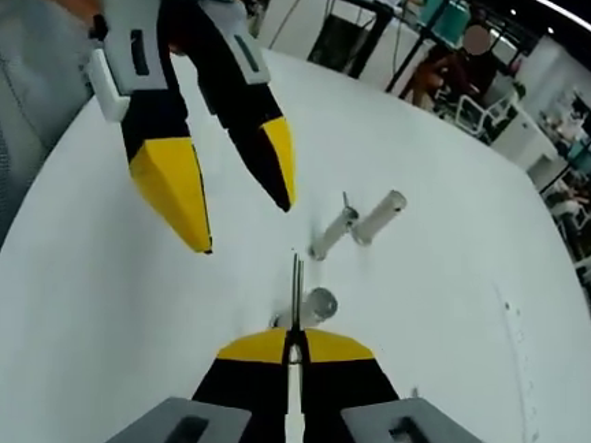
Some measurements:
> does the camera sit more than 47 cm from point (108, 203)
nope
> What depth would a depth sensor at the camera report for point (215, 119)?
31.0 cm
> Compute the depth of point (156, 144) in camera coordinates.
8.5 cm
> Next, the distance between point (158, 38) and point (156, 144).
5.1 cm
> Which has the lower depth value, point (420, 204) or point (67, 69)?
point (67, 69)
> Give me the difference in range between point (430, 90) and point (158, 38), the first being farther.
175.4 cm
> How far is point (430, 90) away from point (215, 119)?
207.6 cm
